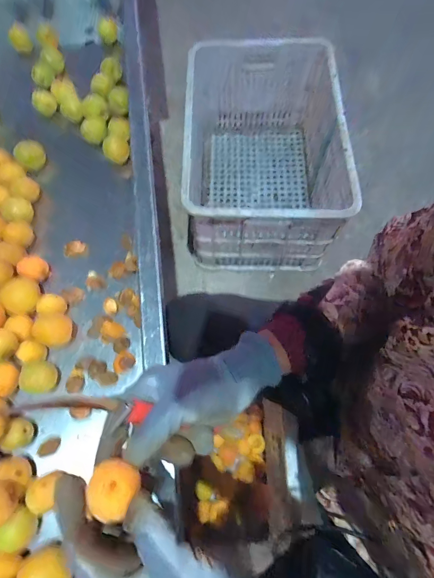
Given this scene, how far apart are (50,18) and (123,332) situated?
708 mm

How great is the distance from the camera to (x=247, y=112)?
3.052 feet

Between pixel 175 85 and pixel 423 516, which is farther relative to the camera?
pixel 175 85

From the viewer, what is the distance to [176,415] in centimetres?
23.9

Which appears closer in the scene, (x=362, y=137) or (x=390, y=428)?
(x=390, y=428)

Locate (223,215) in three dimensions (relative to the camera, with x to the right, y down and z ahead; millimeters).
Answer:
(13, -143, 633)

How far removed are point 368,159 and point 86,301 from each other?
1195 mm

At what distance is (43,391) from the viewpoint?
393 millimetres

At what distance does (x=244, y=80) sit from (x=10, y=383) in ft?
2.80

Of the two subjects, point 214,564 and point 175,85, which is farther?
point 175,85

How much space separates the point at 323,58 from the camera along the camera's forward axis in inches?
30.04

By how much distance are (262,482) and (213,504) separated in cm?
10.6

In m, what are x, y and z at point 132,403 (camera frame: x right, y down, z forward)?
(-0.066, 0.090, 0.256)

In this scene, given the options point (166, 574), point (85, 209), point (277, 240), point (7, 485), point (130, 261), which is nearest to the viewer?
point (166, 574)

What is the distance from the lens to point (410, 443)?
23.2cm

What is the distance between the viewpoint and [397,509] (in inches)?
9.44

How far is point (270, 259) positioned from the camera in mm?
817

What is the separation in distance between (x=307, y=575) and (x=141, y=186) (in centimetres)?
51.2

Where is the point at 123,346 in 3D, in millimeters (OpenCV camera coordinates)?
(-120, 74, 421)

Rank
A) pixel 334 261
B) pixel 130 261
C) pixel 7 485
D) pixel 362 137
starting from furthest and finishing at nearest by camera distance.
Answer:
pixel 362 137 > pixel 334 261 > pixel 130 261 > pixel 7 485

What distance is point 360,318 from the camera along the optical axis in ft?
0.94

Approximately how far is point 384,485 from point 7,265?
1.579 ft

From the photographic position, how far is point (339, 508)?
364 millimetres
